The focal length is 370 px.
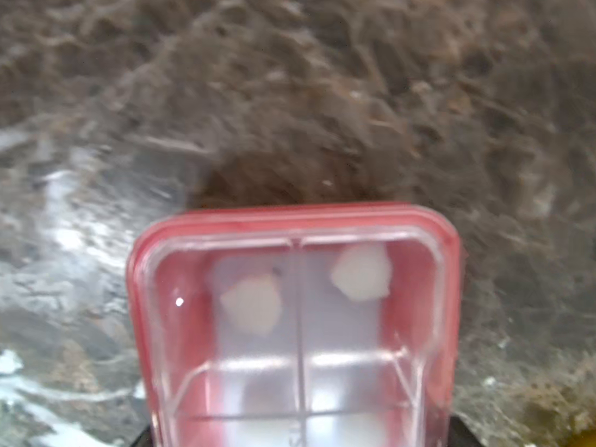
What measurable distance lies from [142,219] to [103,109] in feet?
0.08

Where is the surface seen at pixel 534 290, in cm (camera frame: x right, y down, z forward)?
(6.9, 1.8, 10.5)

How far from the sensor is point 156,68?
0.266ft

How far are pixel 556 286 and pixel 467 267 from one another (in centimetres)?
2.9

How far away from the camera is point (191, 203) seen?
0.09m

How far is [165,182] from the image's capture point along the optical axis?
0.291 feet

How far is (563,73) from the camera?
0.09 metres

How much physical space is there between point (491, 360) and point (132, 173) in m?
0.11

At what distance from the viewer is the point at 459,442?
0.09 meters

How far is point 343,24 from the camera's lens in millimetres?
81

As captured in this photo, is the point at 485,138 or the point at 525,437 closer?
the point at 485,138

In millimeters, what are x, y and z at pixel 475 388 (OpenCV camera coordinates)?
(57, 49, 115)

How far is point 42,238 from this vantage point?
0.09m

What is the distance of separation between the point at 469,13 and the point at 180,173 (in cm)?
7.4

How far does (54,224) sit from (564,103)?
12.8cm

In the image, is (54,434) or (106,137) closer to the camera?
(106,137)

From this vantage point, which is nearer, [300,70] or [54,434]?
[300,70]

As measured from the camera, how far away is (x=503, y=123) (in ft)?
0.30

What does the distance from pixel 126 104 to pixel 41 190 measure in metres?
0.03

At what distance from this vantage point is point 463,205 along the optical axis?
0.314ft

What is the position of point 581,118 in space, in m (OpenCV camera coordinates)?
(0.072, -0.025, 0.091)
